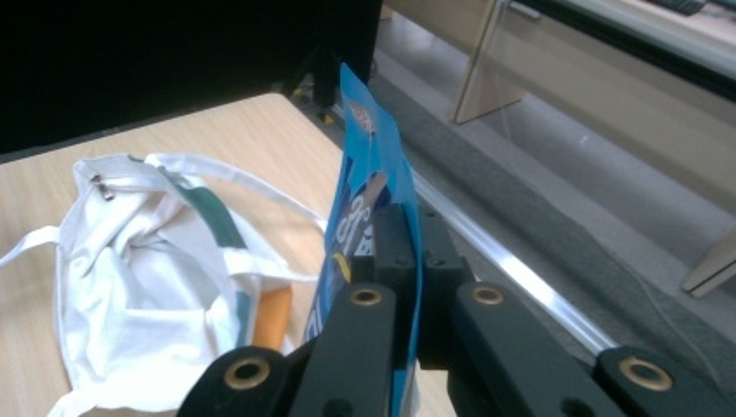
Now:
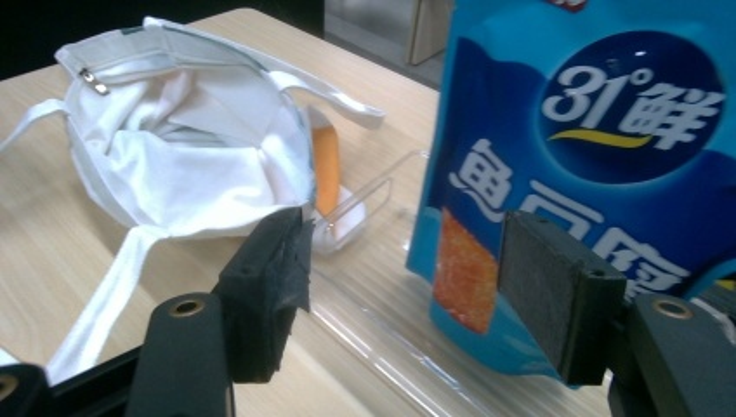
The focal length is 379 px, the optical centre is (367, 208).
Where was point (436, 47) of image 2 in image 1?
[483, 109]
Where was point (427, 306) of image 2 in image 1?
out of view
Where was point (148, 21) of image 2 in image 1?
[149, 158]
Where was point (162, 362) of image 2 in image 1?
on the gripper
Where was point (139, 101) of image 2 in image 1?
[135, 214]
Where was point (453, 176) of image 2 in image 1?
out of view
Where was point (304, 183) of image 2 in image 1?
hidden
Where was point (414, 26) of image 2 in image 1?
[463, 88]
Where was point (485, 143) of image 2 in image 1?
out of view
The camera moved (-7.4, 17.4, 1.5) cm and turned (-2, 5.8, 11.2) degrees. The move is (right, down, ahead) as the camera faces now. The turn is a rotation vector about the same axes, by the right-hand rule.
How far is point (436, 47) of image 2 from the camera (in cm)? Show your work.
In image 1: (483, 109)
Lens distortion: small
Without the rotation = (483, 109) rotated by (2, -5.8, -11.2) degrees = (421, 80)
Disparity in y = 80 - 47 = 33 px
Pixels from centre = 80 - 208 = -128 px
Depth = (focal length * move down - pixels from centre * move ahead) / disparity = (379 * 17.4 - (-128) * 1.5) / 33 = (6594.6 - (-192)) / 33 = 6786.6 / 33 = 205.7 cm
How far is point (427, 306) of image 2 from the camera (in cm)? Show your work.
In image 1: out of view, so can't triangulate
Depth ≈ 32.3 cm
